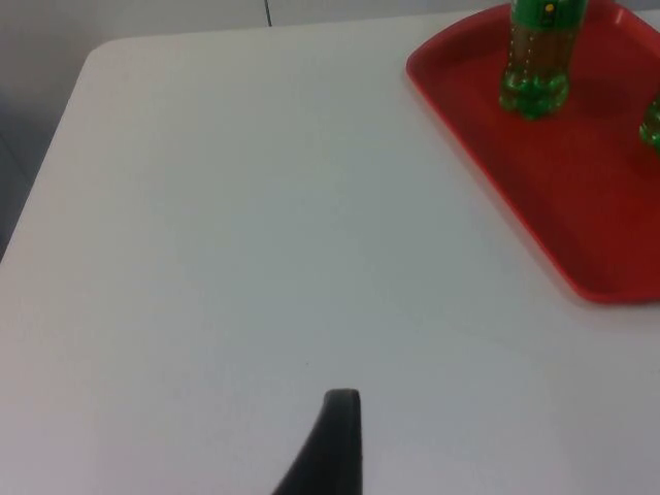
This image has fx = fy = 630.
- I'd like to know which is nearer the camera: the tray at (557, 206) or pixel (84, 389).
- Pixel (84, 389) is closer.
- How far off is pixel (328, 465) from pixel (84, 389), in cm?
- Roughly 41.0 centimeters.
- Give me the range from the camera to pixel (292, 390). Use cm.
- Roughly 43.6 centimeters.
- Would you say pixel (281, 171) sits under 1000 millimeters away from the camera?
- Yep
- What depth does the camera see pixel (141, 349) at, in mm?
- It's 468 millimeters away.
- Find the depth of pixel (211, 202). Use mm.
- That's 562 millimeters.
